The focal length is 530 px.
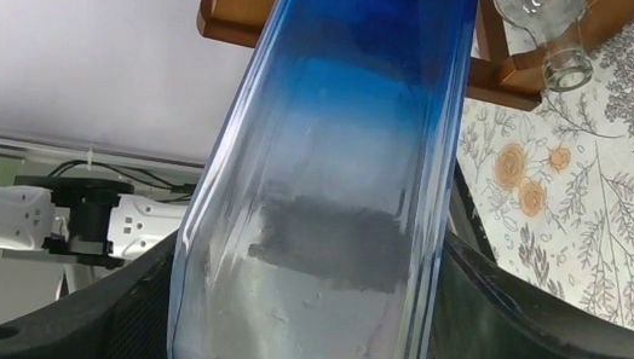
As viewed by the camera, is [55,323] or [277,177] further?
[277,177]

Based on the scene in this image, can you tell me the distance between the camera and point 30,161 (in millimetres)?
789

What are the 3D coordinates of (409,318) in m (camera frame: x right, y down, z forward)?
(0.020, 0.029, 0.111)

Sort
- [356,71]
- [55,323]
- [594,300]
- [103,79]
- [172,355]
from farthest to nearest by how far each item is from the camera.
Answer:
1. [103,79]
2. [594,300]
3. [356,71]
4. [172,355]
5. [55,323]

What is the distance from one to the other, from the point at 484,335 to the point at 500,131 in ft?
1.31

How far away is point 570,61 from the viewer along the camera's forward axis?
344mm

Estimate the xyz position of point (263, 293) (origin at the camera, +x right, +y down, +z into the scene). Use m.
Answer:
(-0.011, 0.024, 0.111)

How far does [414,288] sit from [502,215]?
35.3 centimetres

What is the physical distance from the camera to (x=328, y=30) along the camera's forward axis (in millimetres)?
144

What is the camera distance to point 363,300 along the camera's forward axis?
0.11m

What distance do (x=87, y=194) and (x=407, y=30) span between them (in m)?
0.48

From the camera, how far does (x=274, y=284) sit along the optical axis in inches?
4.40

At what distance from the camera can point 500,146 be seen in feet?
1.50

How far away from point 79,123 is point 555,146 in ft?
2.15

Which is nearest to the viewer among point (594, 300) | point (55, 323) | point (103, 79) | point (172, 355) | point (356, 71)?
point (55, 323)

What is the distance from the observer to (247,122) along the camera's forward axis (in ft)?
0.42

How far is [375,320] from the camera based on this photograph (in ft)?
0.36

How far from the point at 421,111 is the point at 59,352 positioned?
0.317 ft

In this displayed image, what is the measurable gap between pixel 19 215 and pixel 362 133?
476mm

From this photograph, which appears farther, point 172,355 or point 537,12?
point 537,12

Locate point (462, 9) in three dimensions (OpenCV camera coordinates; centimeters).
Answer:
(4.2, -4.9, 14.9)

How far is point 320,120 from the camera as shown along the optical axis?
0.13 m

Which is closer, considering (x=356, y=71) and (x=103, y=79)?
(x=356, y=71)
